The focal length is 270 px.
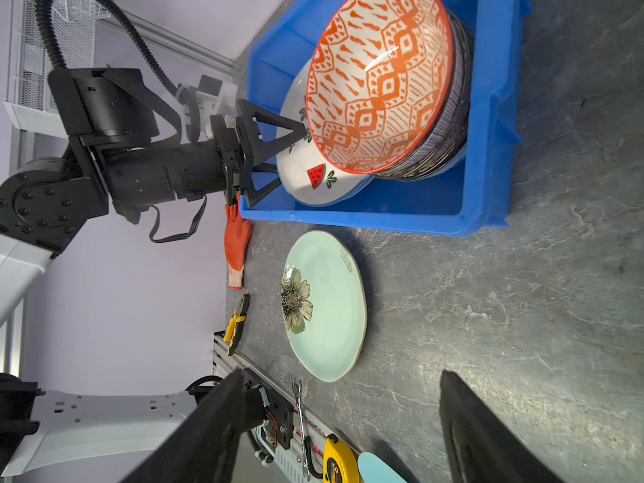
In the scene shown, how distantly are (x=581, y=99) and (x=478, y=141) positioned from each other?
11.3 centimetres

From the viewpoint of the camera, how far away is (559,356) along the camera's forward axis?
0.196m

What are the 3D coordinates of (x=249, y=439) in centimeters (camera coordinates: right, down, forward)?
(-14.8, 38.4, 59.0)

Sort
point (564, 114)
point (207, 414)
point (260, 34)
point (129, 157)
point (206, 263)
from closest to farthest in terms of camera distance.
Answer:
point (207, 414) < point (564, 114) < point (129, 157) < point (260, 34) < point (206, 263)

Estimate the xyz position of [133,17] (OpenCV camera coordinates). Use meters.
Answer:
(-0.442, -0.495, 0.659)

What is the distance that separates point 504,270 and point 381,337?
0.161 meters

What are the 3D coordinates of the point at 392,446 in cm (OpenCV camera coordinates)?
(8.3, 22.4, 31.9)

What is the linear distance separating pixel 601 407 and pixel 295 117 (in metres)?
0.436

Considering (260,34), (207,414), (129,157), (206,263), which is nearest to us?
(207,414)

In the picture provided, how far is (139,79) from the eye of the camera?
26.6cm

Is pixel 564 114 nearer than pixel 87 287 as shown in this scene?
Yes

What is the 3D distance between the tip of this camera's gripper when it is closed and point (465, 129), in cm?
17.7

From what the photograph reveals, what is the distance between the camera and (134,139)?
27.8 centimetres

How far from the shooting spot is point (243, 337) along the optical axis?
2.170ft

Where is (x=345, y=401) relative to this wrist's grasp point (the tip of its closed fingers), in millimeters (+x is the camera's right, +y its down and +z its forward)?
(28, 160, 287)

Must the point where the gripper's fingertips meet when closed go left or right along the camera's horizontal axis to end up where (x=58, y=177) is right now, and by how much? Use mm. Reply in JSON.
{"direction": "left", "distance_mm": 235}

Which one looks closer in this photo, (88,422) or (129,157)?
(129,157)

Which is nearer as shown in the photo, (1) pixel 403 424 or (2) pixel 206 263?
(1) pixel 403 424

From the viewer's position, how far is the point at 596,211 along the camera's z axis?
179 millimetres

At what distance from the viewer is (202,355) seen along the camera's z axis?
0.809 metres

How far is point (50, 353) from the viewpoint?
634 millimetres

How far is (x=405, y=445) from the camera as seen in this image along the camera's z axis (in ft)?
0.996

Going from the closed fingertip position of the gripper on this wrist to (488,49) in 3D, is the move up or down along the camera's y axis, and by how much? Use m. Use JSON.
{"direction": "up", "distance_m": 0.152}

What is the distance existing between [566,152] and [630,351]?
13.5 centimetres

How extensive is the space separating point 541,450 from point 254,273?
529 mm

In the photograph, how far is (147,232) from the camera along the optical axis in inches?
27.82

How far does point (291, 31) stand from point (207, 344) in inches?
29.95
